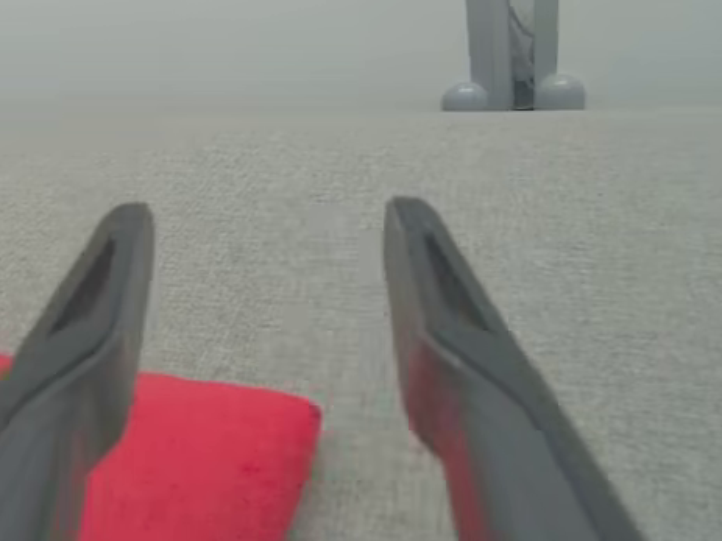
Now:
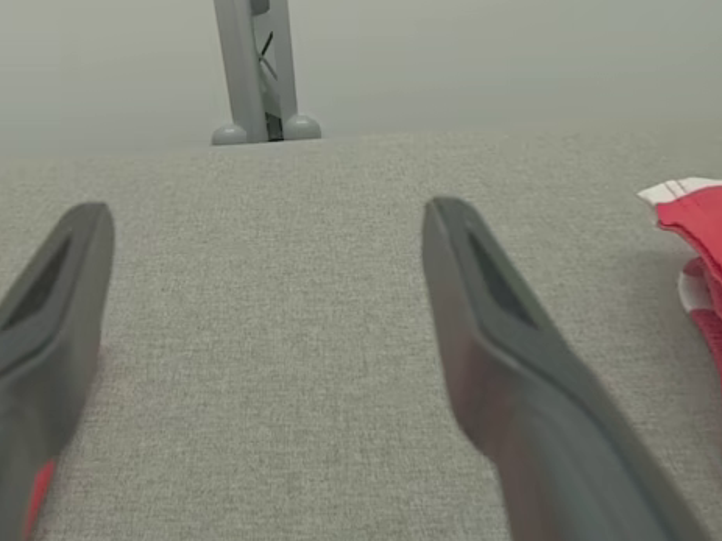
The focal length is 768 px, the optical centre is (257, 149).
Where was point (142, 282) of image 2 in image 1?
[384, 324]
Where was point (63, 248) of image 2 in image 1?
on the gripper
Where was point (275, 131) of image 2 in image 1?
[523, 95]
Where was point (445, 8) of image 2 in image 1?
out of view
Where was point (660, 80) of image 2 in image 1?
out of view
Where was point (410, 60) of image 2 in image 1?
out of view
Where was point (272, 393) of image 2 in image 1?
out of view
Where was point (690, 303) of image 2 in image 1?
out of view
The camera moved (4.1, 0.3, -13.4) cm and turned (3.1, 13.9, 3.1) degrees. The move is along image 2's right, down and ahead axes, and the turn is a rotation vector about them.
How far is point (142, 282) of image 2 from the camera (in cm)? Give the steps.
In image 1: (384, 324)
Lens distortion: small
With the camera's turn undone = (384, 324) rotated by (-3.1, -13.9, -3.1) degrees = (207, 364)
Parallax in y = 364 − 282 = 82 px
Pixels from centre = 364 − 149 = 215 px
Depth = (focal length × move down − pixels from centre × move ahead) ÷ parallax = (768 × 0.3 − 215 × (-13.4)) ÷ 82 = (230.4 − (-2881)) ÷ 82 = 3111.4 ÷ 82 = 37.9 cm
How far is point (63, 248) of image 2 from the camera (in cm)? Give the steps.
In image 1: it moves with the camera, so can't triangulate
Depth ≈ 10.2 cm
